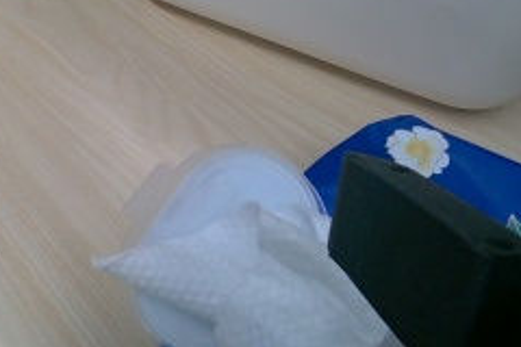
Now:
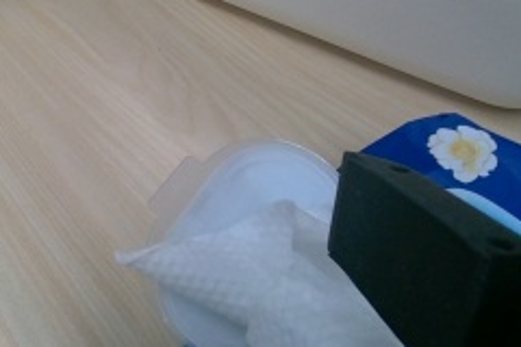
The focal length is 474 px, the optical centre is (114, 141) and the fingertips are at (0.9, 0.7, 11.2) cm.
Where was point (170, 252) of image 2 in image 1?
[144, 255]
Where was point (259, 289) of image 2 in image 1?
[228, 287]
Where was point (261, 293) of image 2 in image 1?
[230, 291]
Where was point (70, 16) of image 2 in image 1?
[48, 31]
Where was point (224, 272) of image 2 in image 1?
[196, 272]
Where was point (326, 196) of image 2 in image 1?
[292, 197]
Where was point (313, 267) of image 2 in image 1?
[279, 264]
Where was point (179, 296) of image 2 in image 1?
[153, 297]
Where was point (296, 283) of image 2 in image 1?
[263, 280]
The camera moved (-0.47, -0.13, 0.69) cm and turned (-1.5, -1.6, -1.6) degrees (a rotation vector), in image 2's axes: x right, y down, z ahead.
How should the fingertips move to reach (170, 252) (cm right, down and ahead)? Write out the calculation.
Same point in image 1: (144, 255)
Lens distortion: small
Without the rotation = (144, 255) rotated by (1.5, 1.6, 1.6) degrees = (154, 243)
Shift in x = 154 - 170 = -16 px
Pixels from centre = 154 - 114 = 40 px
Depth = (focal length × move right - pixels from centre × move ahead) / shift = (474 × (-0.47) - 40 × 0.69) / (-16) = (-222.78 - 27.6) / (-16) = -250.38 / (-16) = 15.6 cm
Right of the camera = (x - centre x) × depth / focal length = (170 - 114) × 15.6 / 474 = 1.8 cm
Down from the camera = (y - centre y) × depth / focal length = (252 - 141) × 15.6 / 474 = 3.7 cm
Offset = (right, down, depth) - fingertips = (1.8, 3.7, 15.6) - (0.9, 0.7, 11.2) = (0.9, 3.0, 4.4) cm
Between the fingers? no
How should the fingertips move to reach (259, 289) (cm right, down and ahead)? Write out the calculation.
Same point in image 1: (228, 287)
Lens distortion: small
Without the rotation = (228, 287) rotated by (1.5, 1.6, 1.6) degrees = (237, 278)
Shift in x = 237 - 259 = -22 px
Pixels from centre = 237 - 114 = 123 px
Depth = (focal length × move right - pixels from centre × move ahead) / shift = (474 × (-0.47) - 123 × 0.69) / (-22) = (-222.78 - 84.87) / (-22) = -307.65 / (-22) = 14.0 cm
Right of the camera = (x - centre x) × depth / focal length = (259 - 114) × 14.0 / 474 = 4.3 cm
Down from the camera = (y - centre y) × depth / focal length = (289 - 141) × 14.0 / 474 = 4.4 cm
Offset = (right, down, depth) - fingertips = (4.3, 4.4, 14.0) - (0.9, 0.7, 11.2) = (3.4, 3.7, 2.8) cm
Between the fingers? no
